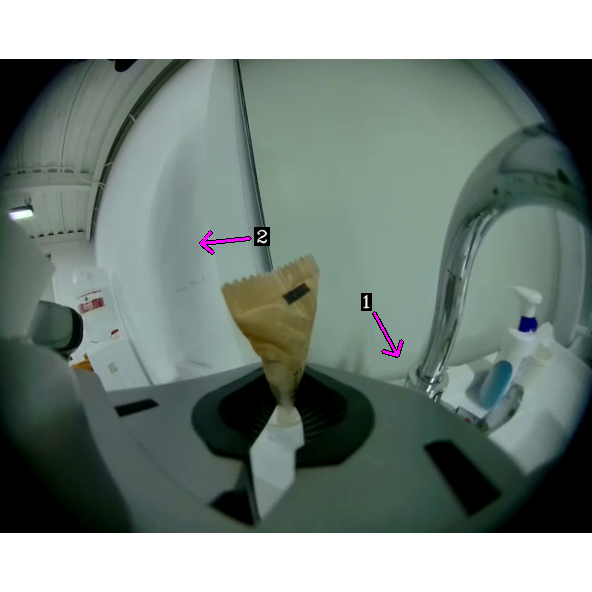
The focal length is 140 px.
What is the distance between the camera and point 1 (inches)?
about 11.9 in
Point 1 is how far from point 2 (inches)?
about 20.1 in
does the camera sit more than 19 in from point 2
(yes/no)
no
